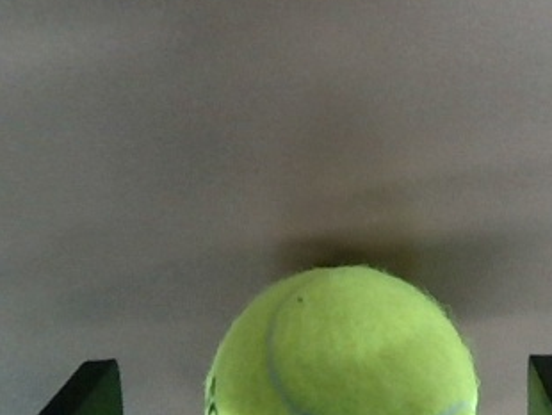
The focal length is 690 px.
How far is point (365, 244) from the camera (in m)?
0.193
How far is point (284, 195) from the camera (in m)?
0.186
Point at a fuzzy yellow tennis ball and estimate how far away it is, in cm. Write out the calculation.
Position in the image: (340, 387)
Edges: (207, 405), (476, 405)
Size in pixels = 476 - 207 = 269 px
Physical size ~ 6.3 cm
Distance from the camera = focal length * physical size / size in pixels = 690 * 6.3 / 269 = 16.2 cm
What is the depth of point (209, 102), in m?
0.175
